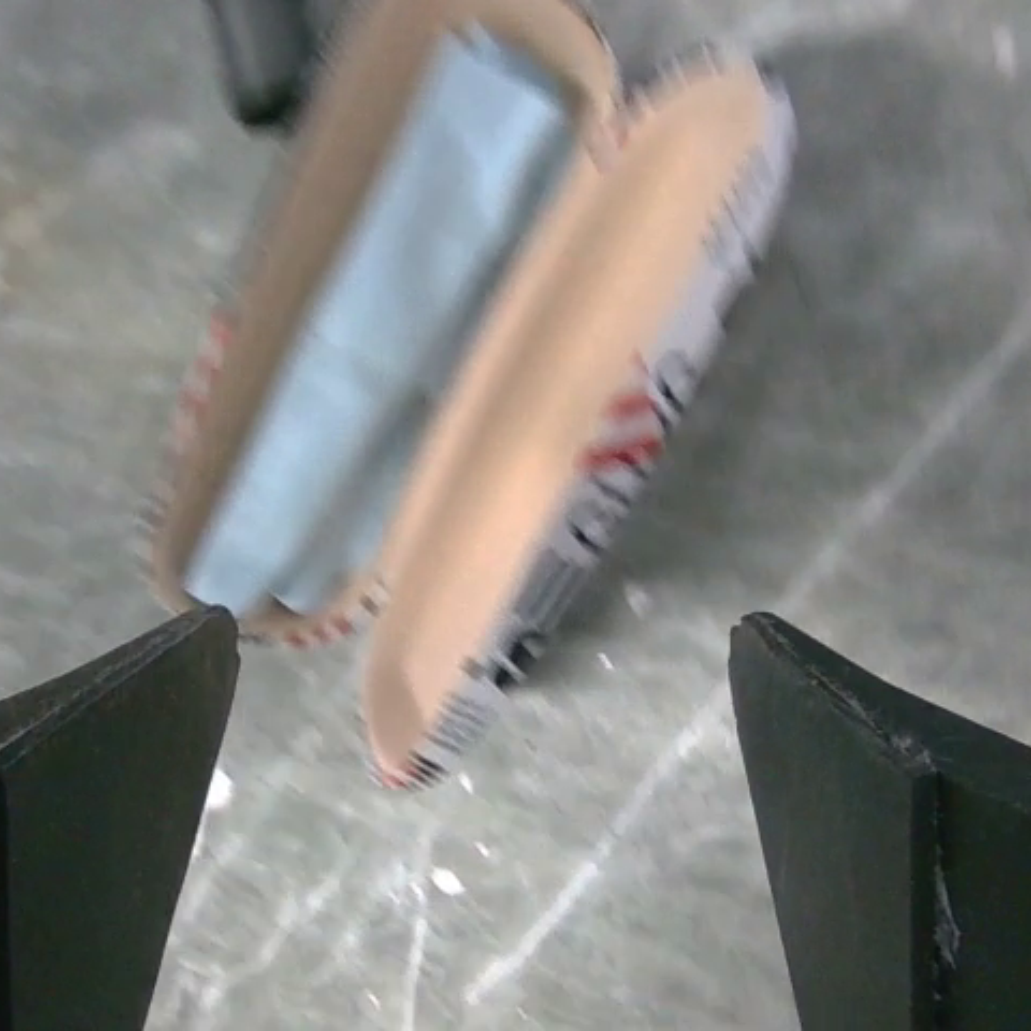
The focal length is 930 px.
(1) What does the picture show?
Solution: Two dark gripper jaws are spread open near a blurred, tan-lined open container holding something light blue on a scratched grey surface.
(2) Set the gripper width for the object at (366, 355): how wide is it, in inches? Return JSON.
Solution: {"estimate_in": 1.4}
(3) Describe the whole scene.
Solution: A blurred, open container with rounded ends, a tan interior and printed outer sides lies on a scuffed grey surface, with something shiny and light blue inside it. Two dark gripper jaws reach in from the lower left and lower right. Part of another dark object shows near the top left.
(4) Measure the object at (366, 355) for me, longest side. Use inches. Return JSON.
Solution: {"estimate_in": 5.3}
